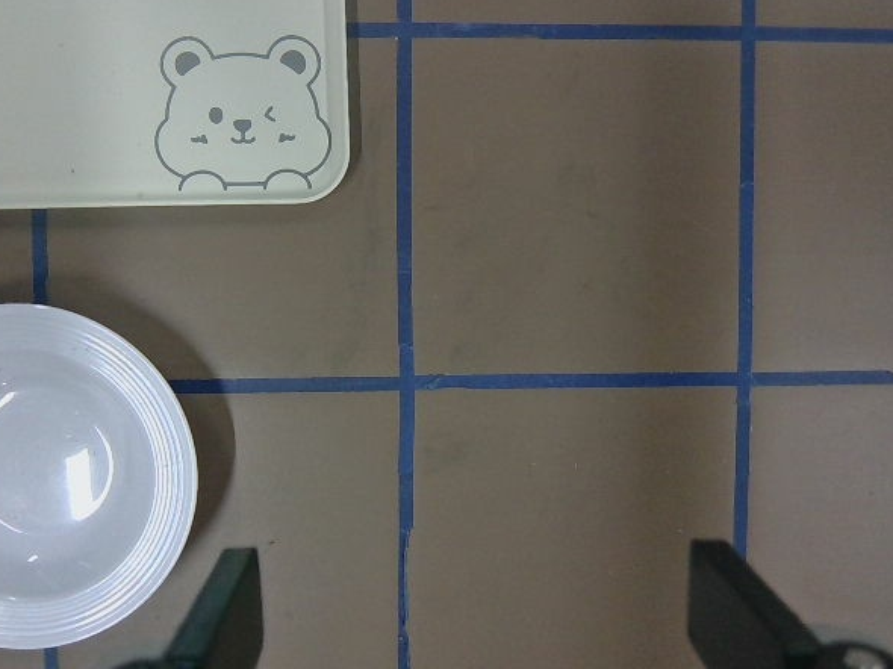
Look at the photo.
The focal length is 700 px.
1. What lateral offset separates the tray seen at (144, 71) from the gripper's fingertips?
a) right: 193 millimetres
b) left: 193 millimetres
b
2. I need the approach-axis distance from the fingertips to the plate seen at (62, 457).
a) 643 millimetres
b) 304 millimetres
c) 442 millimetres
b
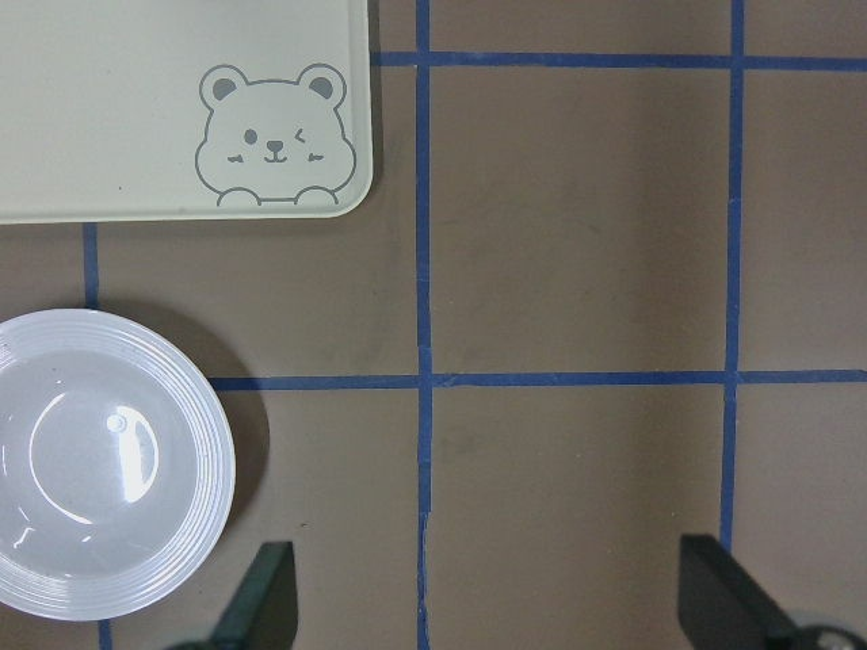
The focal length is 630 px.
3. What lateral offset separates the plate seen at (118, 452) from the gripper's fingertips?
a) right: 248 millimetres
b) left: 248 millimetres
b
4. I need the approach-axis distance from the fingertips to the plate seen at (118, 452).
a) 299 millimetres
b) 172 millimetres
a
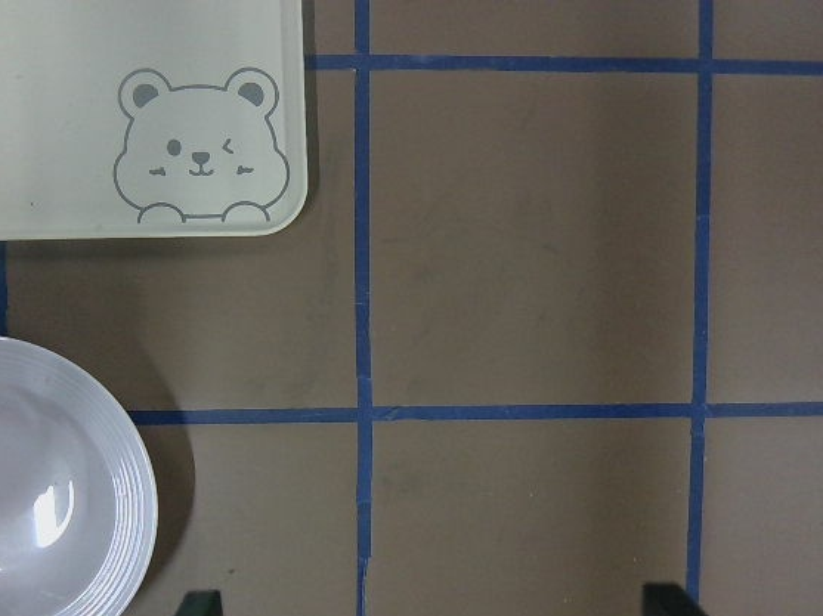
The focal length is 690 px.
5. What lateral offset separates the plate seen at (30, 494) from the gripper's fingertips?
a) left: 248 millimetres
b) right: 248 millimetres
a
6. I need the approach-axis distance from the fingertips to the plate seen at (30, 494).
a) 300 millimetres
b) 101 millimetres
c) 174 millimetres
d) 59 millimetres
a
